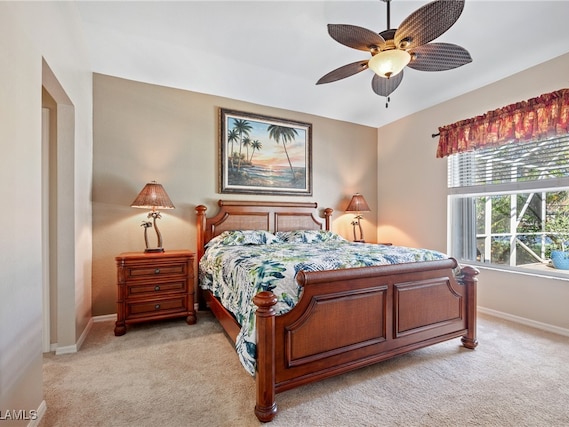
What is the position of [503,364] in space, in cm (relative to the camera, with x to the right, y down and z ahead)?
(168, 116, 211)

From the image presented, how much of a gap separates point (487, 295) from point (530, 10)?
2.92m

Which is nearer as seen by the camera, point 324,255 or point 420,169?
point 324,255

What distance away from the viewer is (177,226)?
3.48 metres

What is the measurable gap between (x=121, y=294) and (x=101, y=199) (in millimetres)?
1150

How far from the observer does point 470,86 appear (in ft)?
11.3

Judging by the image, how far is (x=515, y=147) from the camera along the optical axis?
3.12 meters

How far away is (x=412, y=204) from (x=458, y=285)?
2132 millimetres

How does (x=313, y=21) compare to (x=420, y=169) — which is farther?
(x=420, y=169)

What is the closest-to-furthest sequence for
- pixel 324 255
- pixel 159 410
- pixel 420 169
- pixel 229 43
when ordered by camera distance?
pixel 159 410
pixel 324 255
pixel 229 43
pixel 420 169

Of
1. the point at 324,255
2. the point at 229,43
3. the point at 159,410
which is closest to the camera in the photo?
the point at 159,410

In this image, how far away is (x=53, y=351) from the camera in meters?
2.36

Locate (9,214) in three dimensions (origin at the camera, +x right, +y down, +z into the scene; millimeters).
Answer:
(-1291, 5, 1324)

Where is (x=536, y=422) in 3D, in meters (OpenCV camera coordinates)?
(1.39, 1.15, 1.51)

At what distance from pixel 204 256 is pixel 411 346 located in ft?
7.72

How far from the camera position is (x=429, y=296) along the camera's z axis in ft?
7.20

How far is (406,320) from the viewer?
6.88ft

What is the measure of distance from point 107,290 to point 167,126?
2.05 meters

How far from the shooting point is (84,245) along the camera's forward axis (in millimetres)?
2777

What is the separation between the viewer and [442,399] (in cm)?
171

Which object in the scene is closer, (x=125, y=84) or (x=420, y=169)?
(x=125, y=84)

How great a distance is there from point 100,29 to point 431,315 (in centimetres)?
389

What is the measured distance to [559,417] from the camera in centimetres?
154
